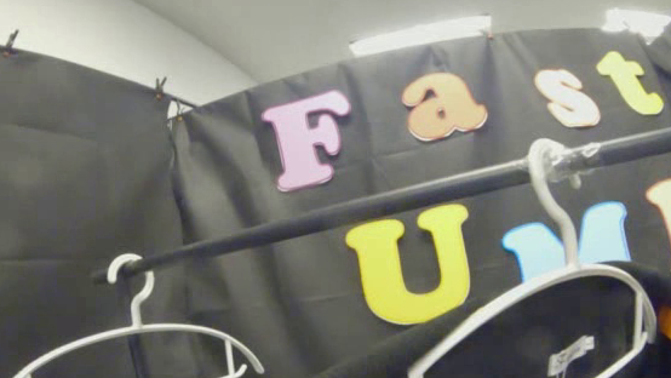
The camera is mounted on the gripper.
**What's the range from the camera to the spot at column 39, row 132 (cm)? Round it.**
Depth: 81 centimetres.

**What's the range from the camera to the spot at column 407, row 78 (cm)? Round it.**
Depth: 120 centimetres.

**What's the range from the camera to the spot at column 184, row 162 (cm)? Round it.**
Depth: 123 centimetres.

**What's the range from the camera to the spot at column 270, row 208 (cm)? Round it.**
Depth: 115 centimetres.

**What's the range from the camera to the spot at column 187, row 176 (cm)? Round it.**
Depth: 121 centimetres.

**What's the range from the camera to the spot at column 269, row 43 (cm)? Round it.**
Depth: 265 centimetres.

